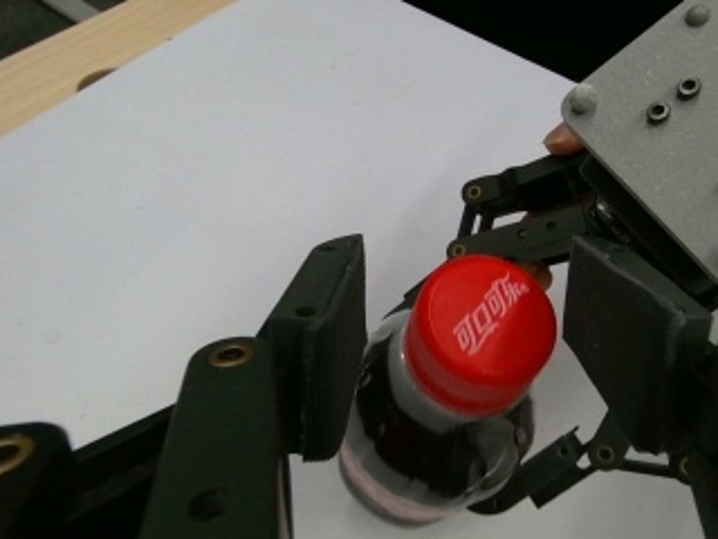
Prompt: If this image were projected onto a see-through screen, is the red cap located at column 481, row 331 on the right or left for viewers behind the screen?
Response: Left.

Prompt: Bucketing x into two bins where bin 0 is the right half, which does the red cap located at column 481, row 331 fall in, column 1 or column 0?
Response: Column 0.

